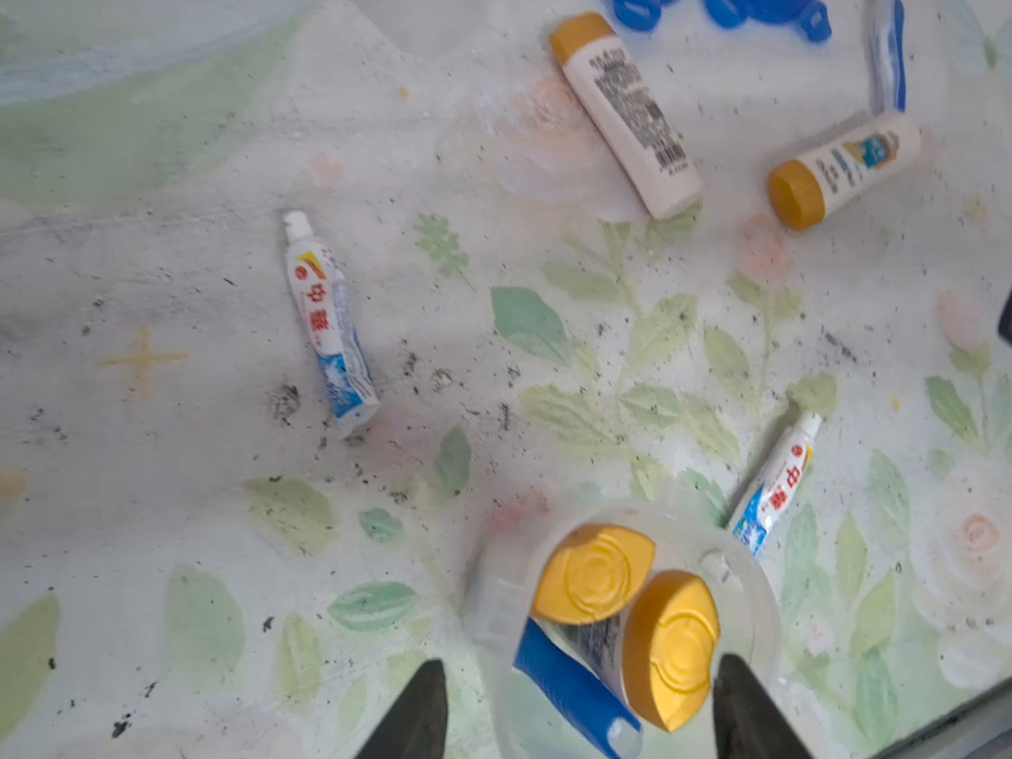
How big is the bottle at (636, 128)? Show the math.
Actual size ~ 12.5 cm
Edge pixels: (569, 19), (686, 209)
Size in pixels = sqrt((686 - 569)**2 + (209 - 19)**2) = 223 px
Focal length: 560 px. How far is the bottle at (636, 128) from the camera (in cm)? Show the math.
Distance = focal length * actual size / size in pixels = 560 * 12.5 / 223 = 31.4 cm
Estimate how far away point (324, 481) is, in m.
0.253
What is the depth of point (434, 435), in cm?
27.1
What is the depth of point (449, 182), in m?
0.302
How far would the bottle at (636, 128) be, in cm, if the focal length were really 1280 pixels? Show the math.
Distance = focal length * actual size / size in pixels = 1280 * 12.5 / 223 = 71.7 cm
